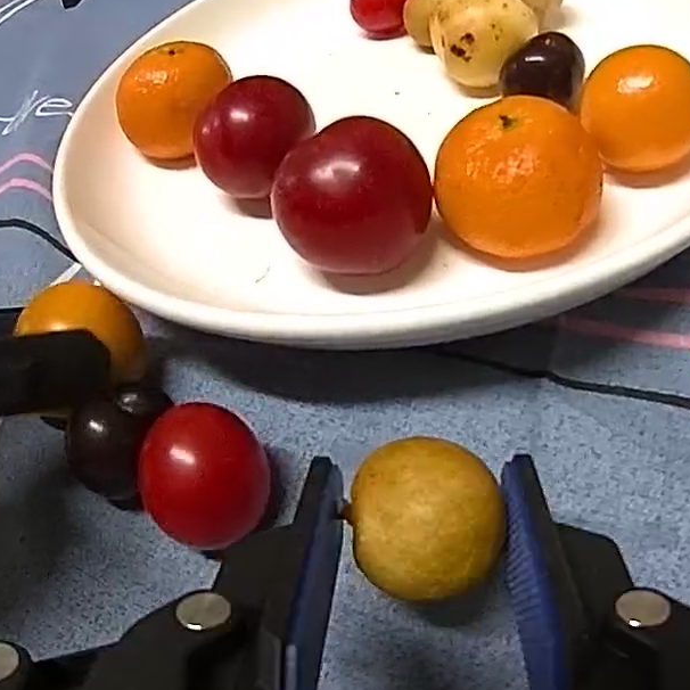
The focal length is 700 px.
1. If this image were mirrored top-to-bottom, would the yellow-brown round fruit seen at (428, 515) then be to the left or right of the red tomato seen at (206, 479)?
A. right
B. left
A.
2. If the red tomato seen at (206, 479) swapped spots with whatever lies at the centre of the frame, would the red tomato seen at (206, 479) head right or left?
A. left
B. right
B.
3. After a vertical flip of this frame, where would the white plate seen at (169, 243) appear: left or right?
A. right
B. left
B.
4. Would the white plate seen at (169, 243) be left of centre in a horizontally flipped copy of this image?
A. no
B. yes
A.
